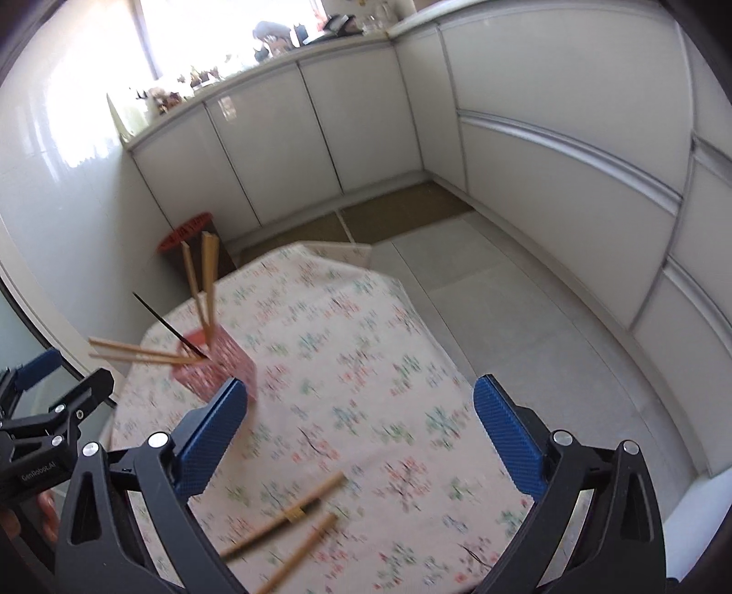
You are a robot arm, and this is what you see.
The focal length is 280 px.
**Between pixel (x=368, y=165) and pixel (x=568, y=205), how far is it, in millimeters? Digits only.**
894

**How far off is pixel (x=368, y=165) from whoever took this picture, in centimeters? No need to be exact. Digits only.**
115

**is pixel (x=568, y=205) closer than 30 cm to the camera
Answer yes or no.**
No

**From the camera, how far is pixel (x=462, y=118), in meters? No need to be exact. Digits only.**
0.71

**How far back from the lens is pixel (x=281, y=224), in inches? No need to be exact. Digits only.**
49

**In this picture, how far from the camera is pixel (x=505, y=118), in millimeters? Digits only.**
532

